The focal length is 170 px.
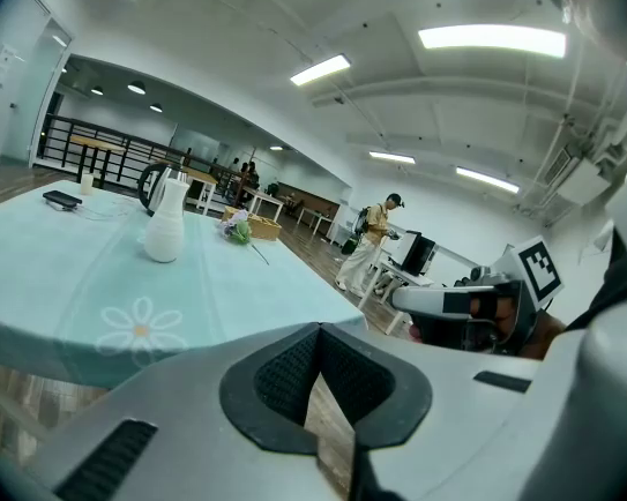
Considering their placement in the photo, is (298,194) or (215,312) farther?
(298,194)

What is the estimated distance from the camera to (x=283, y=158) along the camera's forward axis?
16.582ft

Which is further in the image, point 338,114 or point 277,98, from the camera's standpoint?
point 338,114

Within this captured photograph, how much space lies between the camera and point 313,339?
0.098 m

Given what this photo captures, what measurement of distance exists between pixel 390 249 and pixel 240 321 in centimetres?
467.4

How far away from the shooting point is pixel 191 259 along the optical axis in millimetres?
427

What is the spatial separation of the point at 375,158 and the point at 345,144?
1.019m

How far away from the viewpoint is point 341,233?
5571 mm

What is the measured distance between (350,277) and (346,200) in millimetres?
3520

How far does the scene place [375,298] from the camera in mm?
2812

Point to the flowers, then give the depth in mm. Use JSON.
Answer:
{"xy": [239, 229], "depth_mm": 665}

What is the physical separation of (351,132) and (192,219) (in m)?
4.764

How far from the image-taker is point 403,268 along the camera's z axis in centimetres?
171.9

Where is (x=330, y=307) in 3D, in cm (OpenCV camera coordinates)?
(5.4, 17.9, 53.2)

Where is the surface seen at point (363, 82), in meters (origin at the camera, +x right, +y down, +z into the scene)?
(0.871, -2.949, 2.234)

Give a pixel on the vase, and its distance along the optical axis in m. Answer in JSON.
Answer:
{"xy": [165, 231], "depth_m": 0.326}

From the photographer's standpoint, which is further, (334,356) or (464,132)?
(464,132)

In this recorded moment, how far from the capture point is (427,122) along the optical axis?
2433 millimetres

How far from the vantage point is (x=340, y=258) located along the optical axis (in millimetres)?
4345
